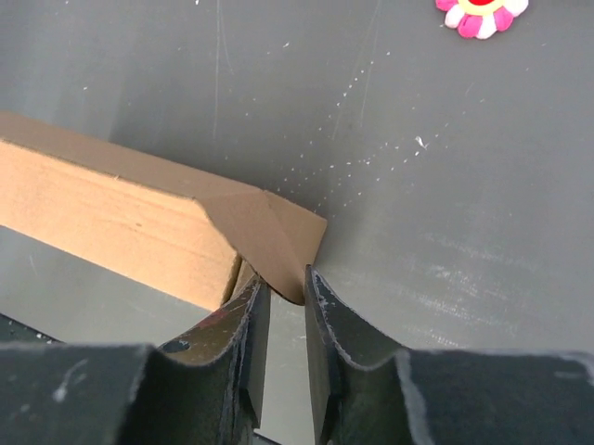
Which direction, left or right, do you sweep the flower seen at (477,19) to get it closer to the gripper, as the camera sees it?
left

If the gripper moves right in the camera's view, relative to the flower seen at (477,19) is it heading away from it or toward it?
toward it

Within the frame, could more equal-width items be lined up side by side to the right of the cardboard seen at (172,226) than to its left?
yes

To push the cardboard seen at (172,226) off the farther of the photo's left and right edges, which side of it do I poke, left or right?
left

